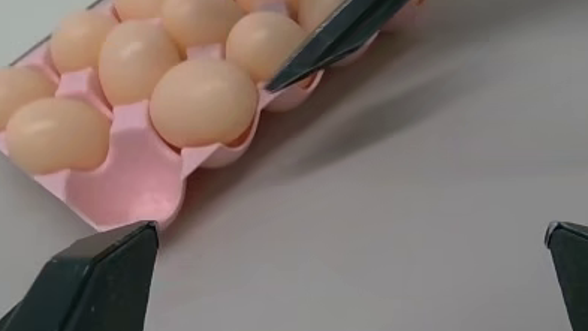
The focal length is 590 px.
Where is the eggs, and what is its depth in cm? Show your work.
Location: (204, 102)
Endpoints: (148, 108), (258, 96)
Apparent span = sqrt((258 - 148)**2 + (108 - 96)**2) = 111 px
Actual span ~ 5.1 cm
Distance from the camera = focal length * actual span / apparent span = 590 * 5.1 / 111 = 27.1 cm
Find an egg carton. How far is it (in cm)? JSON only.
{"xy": [126, 192], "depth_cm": 25.8}
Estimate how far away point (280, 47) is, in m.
0.28
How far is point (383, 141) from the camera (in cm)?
26.6
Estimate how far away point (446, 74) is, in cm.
28.8
